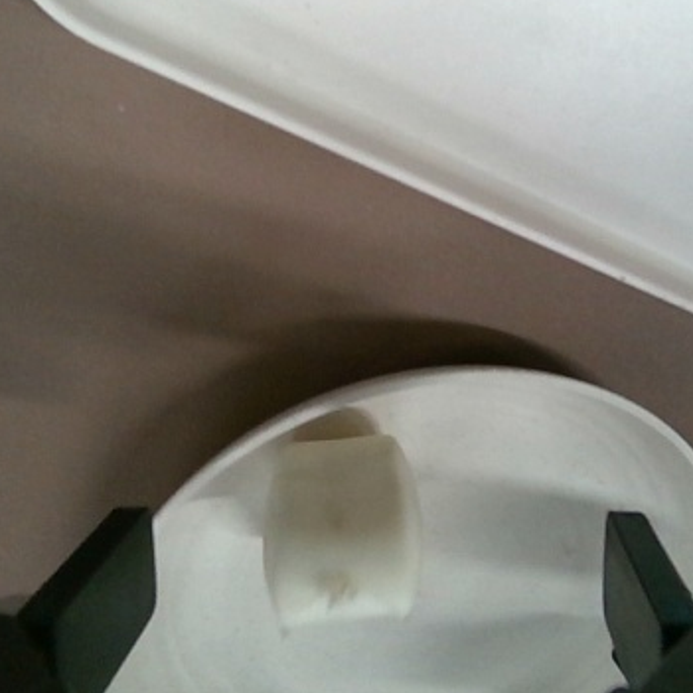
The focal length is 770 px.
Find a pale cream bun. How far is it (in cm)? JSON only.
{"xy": [346, 532], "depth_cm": 17.5}
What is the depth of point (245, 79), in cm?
17.3
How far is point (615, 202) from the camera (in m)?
0.205
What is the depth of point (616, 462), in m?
0.232
